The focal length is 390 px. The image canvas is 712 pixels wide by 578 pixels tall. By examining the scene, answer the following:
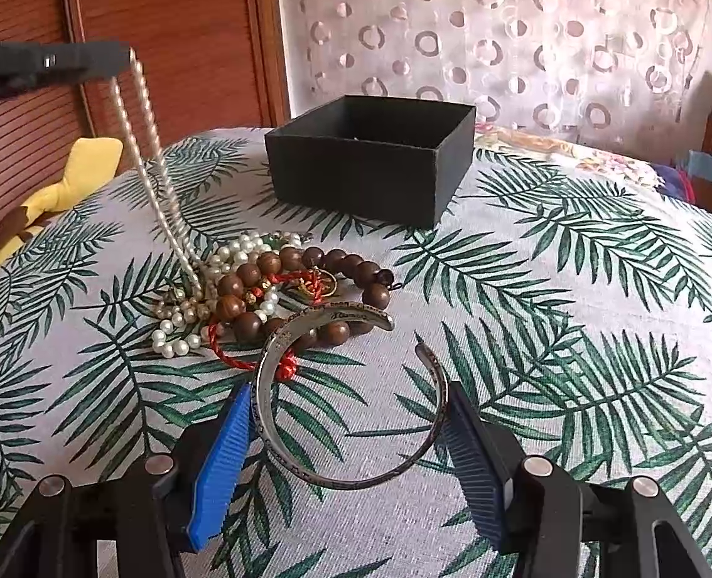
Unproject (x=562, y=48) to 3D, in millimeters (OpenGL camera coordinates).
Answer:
(1040, 1204, -1457)

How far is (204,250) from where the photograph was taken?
251 millimetres

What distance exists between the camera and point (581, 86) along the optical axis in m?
1.53

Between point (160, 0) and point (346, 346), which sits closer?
point (346, 346)

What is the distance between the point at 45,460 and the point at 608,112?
2263mm

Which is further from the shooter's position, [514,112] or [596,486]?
[514,112]

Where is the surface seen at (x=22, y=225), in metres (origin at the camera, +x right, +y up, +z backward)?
(-0.541, 0.106, -0.450)

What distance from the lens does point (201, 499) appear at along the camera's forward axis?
6.6cm

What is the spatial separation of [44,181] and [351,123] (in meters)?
0.81

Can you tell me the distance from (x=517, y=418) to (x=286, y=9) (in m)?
2.50

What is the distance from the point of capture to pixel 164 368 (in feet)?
0.57

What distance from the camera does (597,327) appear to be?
17.5 centimetres

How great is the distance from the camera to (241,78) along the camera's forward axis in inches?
46.31

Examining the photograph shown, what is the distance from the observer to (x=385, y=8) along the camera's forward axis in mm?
1692

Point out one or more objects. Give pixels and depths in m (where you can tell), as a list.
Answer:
- silver cuff bangle [326,423]
- black open box [373,155]: 0.231 m
- palm-leaf bed cover [571,341]: 0.170 m
- pearl strand [157,144]

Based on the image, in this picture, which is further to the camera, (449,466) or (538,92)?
(538,92)

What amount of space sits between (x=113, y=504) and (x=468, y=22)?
216.7 centimetres

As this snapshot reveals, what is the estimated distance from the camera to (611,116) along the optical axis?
154.3 cm
